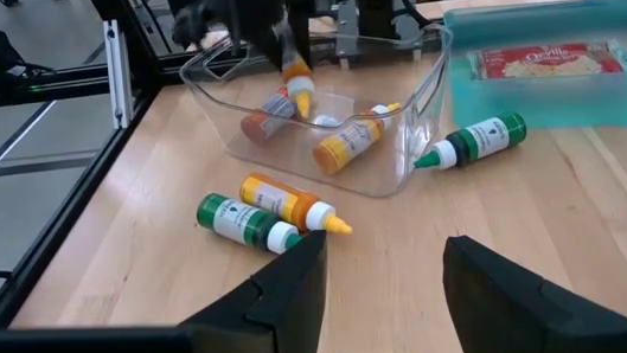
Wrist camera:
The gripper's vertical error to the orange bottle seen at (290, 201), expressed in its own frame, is 8 cm down.
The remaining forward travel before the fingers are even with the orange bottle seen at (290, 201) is 22 cm.
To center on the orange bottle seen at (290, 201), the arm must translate left.
